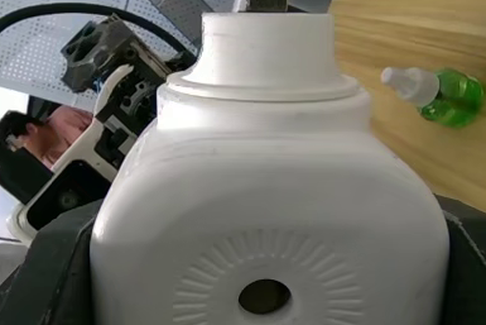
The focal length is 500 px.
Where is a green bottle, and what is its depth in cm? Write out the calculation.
Location: (447, 95)
Edges: (422, 116), (438, 71)
Apparent span = sqrt((438 - 422)^2 + (116 - 71)^2) = 48 px
Real span: about 3.7 cm
Depth = focal length * real span / apparent span = 500 * 3.7 / 48 = 38.5 cm
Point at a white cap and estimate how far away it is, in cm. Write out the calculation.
Location: (417, 85)
Edges: (385, 69), (437, 95)
Apparent span = sqrt((437 - 385)^2 + (95 - 69)^2) = 58 px
Real span: about 4.3 cm
Depth = focal length * real span / apparent span = 500 * 4.3 / 58 = 37.1 cm
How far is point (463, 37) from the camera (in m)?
0.443
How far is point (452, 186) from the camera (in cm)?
41.6
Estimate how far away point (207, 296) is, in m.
0.076
